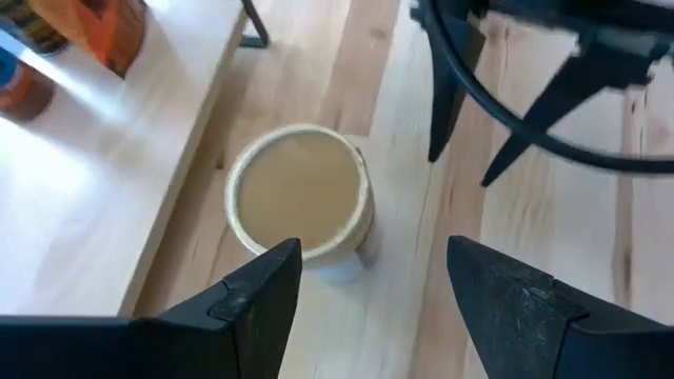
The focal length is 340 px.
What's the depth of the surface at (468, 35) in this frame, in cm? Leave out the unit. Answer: 15.6
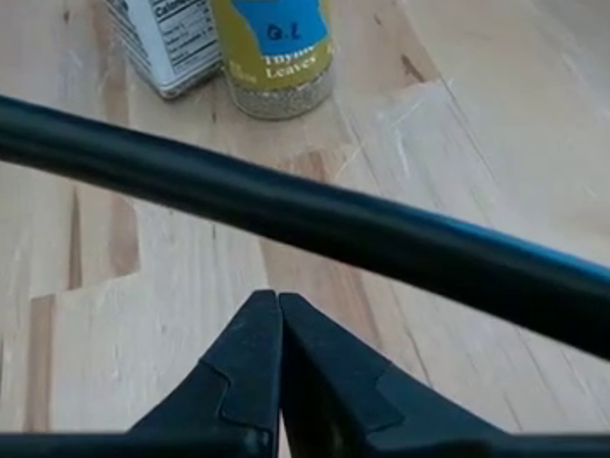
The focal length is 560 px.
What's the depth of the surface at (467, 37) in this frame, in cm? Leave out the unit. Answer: 24.5
